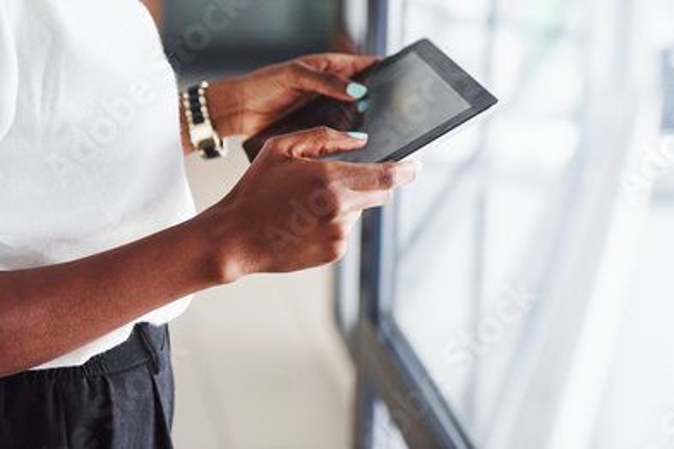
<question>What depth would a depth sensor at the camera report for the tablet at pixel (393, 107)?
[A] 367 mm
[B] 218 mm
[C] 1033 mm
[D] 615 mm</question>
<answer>C</answer>
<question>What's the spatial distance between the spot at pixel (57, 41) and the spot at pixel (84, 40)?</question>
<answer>26 mm</answer>
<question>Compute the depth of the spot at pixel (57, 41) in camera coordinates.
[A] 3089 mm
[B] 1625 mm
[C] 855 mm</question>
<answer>C</answer>
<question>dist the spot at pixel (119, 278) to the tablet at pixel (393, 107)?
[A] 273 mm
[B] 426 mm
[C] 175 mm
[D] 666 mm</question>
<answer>A</answer>
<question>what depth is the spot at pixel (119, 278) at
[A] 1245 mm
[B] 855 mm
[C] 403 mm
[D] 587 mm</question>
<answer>B</answer>
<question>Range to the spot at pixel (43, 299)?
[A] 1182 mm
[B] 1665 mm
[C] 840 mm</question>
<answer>C</answer>
